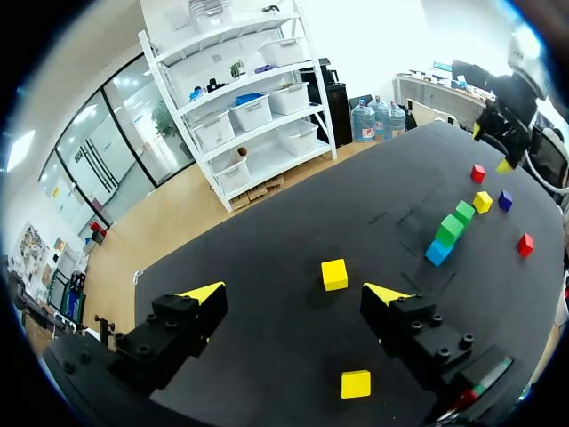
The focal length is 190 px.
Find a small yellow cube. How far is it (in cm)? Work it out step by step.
Location: (335, 275)
Edge pixels: (323, 277), (347, 273)
Size in pixels = √((347 - 323)² + (277 - 273)²) = 24 px
Physical size ≈ 3.0 cm
Distance from the camera = focal length × physical size / size in pixels = 190 × 3.0 / 24 = 23.8 cm
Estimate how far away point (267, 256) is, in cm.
29.7
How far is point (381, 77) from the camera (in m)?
1.658
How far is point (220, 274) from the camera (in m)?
0.292
